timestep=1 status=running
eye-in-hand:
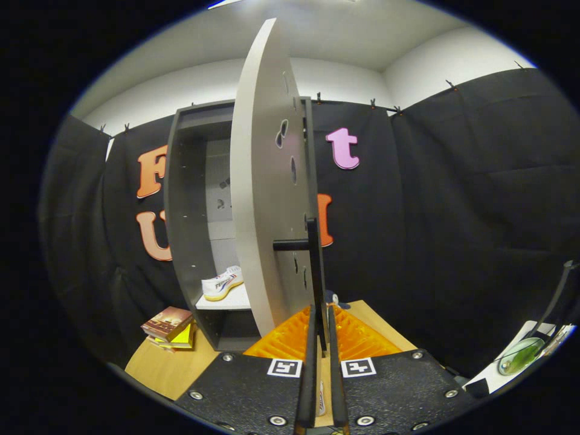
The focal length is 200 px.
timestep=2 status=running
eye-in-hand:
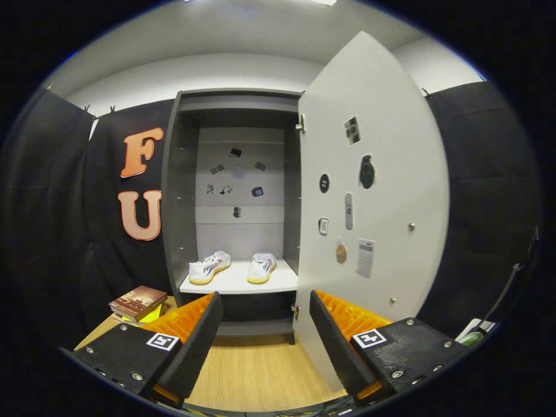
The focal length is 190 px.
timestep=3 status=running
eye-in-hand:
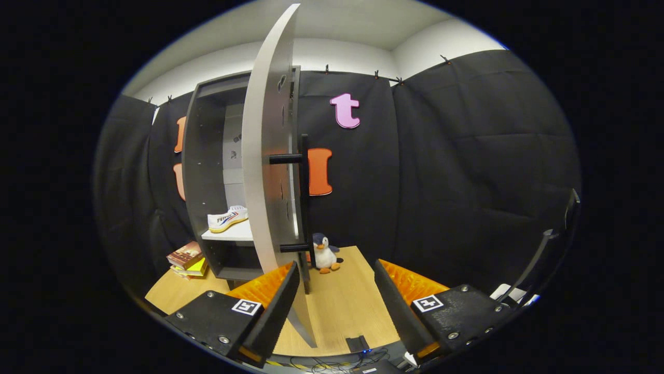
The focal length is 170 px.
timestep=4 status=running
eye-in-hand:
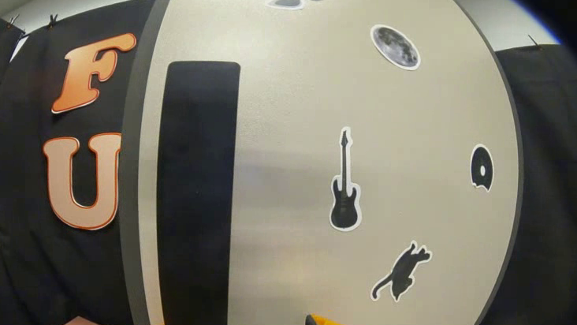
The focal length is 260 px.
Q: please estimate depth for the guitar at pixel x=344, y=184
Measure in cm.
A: 15.1
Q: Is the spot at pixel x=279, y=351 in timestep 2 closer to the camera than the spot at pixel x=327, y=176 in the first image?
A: yes
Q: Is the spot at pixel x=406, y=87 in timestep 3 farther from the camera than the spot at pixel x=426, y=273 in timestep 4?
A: yes
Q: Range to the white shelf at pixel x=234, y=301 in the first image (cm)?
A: 49.0
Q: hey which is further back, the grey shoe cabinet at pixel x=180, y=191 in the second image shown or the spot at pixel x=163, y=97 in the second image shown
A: spot at pixel x=163, y=97 in the second image shown
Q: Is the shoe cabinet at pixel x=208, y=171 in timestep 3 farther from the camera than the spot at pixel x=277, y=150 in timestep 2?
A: no
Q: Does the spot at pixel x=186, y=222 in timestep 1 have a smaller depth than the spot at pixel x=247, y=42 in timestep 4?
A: no
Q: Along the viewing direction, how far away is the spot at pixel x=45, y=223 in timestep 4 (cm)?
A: 49.8
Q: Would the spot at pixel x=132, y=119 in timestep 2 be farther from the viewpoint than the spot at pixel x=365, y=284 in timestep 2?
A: yes
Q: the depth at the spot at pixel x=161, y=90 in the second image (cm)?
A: 85.1
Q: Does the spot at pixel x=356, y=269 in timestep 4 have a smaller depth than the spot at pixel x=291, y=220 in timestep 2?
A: yes
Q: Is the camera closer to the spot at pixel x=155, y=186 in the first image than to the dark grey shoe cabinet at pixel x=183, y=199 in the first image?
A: no
